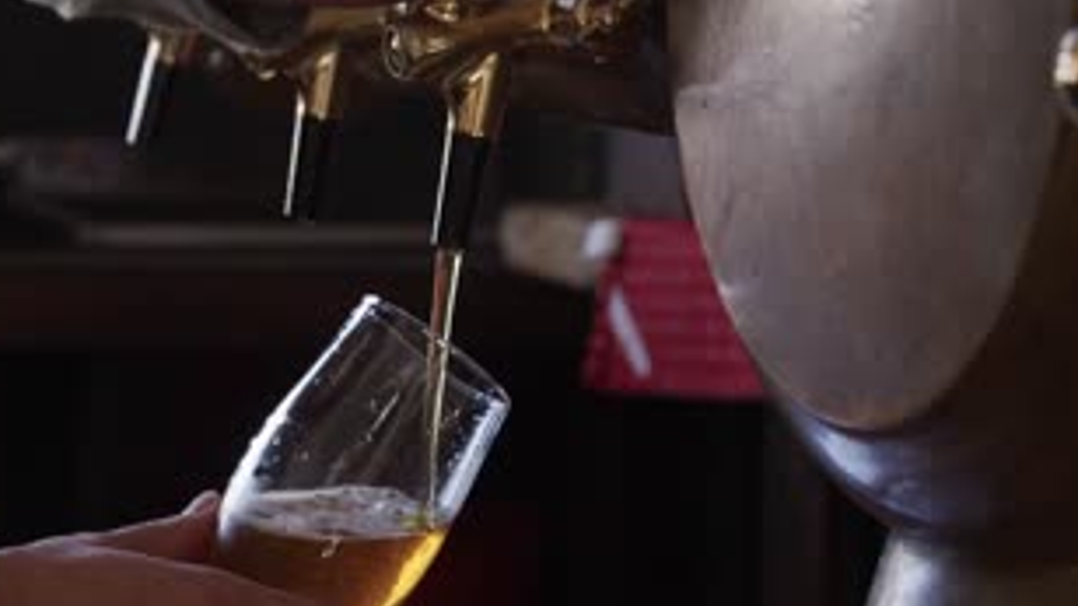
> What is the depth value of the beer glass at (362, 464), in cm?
159.7cm
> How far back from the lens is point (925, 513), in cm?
135.1cm
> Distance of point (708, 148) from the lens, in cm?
143.6cm
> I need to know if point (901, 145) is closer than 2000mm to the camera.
Yep
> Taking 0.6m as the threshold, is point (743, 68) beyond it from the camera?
Yep
